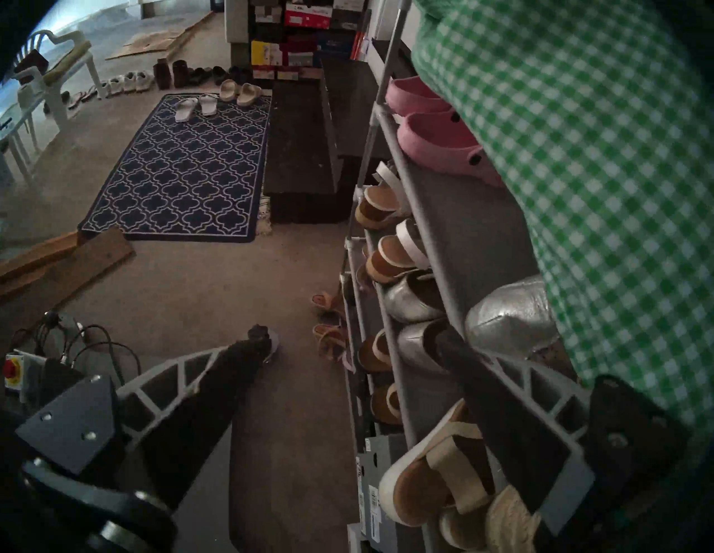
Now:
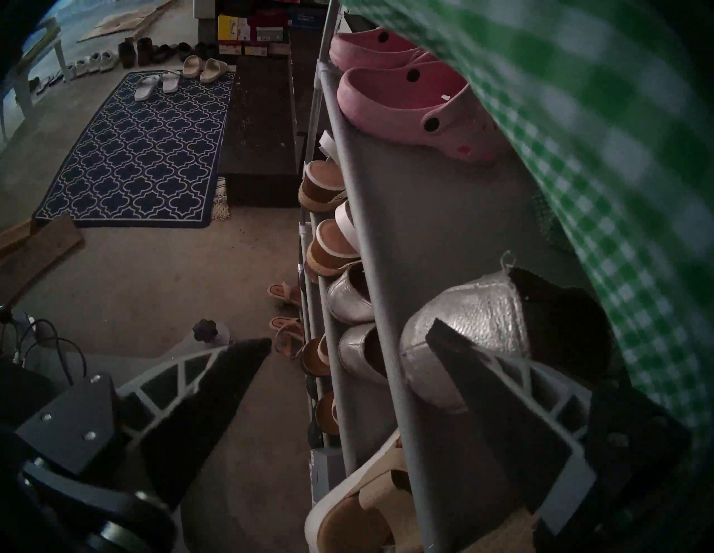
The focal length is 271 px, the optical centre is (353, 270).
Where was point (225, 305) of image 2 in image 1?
[270, 313]
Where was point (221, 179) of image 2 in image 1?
[264, 197]
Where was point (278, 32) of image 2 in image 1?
[309, 57]
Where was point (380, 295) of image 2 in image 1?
[449, 289]
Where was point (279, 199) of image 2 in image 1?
[316, 217]
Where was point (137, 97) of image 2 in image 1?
[178, 119]
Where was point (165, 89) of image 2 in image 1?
[205, 112]
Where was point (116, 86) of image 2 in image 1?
[155, 107]
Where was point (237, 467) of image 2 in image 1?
[281, 465]
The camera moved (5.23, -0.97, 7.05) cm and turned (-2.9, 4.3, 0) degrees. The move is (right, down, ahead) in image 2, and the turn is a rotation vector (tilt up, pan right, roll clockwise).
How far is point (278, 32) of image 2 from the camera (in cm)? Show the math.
Match in image 1: (309, 57)
Lens distortion: too large to triangulate
Depth ≈ 146.9 cm
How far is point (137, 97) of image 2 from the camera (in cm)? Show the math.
Match in image 1: (178, 119)
Lens distortion: too large to triangulate
Depth ≈ 119.0 cm
